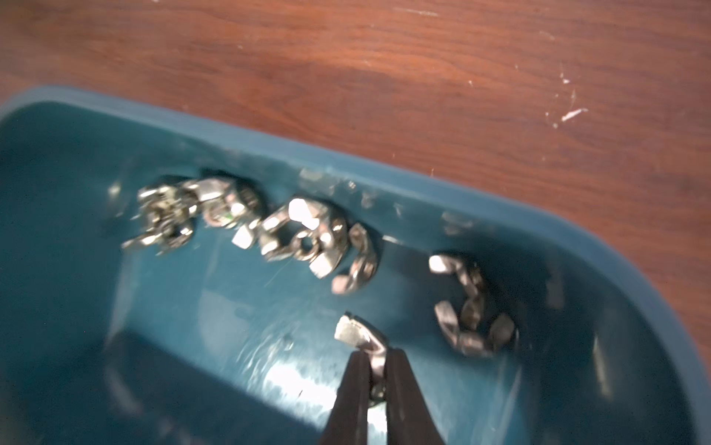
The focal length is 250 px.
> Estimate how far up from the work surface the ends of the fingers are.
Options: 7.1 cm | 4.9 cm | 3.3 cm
3.3 cm
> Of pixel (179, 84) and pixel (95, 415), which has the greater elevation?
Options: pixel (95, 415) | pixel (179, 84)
pixel (95, 415)
